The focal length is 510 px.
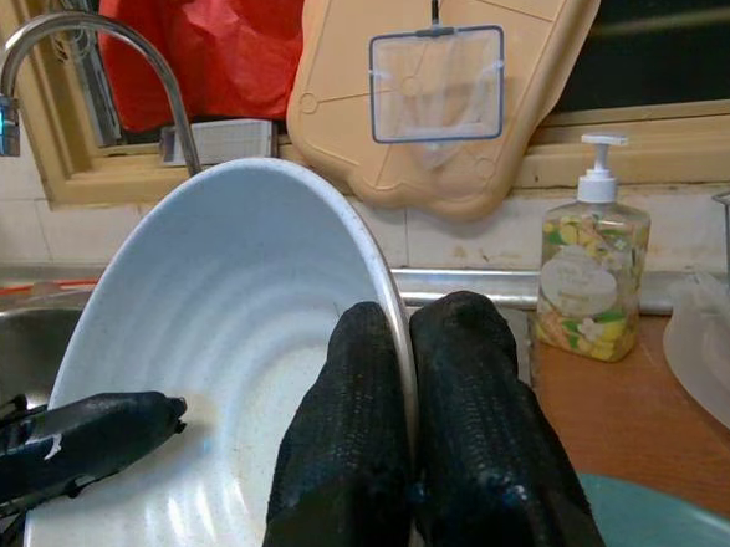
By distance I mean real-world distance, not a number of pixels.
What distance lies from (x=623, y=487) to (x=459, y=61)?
37.3 cm

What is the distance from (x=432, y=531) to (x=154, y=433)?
142 millimetres

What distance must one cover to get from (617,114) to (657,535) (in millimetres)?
425

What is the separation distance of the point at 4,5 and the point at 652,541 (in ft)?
2.77

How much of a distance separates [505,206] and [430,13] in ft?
0.67

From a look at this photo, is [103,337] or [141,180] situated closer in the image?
[103,337]

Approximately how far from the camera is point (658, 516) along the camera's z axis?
0.731 feet

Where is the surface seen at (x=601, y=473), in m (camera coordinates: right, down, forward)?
(0.142, 0.120, 0.302)

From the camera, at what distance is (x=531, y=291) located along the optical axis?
1.675ft

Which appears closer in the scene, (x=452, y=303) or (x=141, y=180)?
(x=452, y=303)

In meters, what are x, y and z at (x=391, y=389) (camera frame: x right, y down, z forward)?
(0.004, 0.016, 0.069)

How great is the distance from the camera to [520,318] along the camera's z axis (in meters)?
0.48

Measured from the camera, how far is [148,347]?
0.19m

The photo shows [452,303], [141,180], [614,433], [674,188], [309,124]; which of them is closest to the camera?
[452,303]

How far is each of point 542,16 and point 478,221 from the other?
20.2 centimetres

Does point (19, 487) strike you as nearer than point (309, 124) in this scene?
Yes

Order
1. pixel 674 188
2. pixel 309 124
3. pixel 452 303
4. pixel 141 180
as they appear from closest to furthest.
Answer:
1. pixel 452 303
2. pixel 674 188
3. pixel 309 124
4. pixel 141 180

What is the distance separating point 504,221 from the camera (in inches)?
20.76

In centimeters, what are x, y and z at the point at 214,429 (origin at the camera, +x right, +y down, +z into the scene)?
(-5.6, 5.8, 18.7)

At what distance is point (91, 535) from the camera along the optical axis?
0.17 metres

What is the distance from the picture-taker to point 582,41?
0.48m

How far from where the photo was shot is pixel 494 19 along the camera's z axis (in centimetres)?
46.8

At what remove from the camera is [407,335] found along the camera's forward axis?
8.3cm
